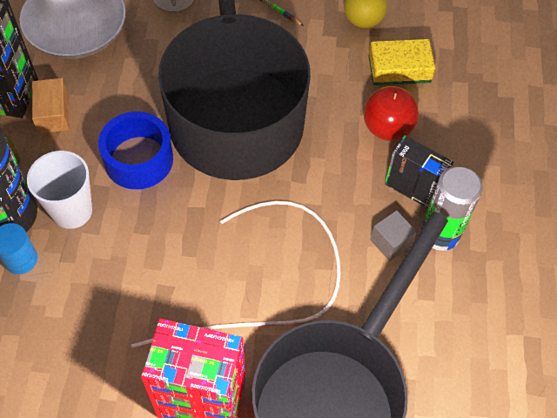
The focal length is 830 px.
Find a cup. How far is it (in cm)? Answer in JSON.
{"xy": [60, 185], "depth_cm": 109.9}
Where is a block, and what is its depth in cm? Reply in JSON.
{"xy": [50, 105], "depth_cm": 114.9}
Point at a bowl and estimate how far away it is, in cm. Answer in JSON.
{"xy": [71, 25], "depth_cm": 126.4}
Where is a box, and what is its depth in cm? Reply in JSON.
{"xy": [194, 372], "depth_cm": 84.4}
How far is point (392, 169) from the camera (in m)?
1.101
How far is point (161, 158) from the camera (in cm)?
109.9
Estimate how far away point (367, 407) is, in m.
0.986
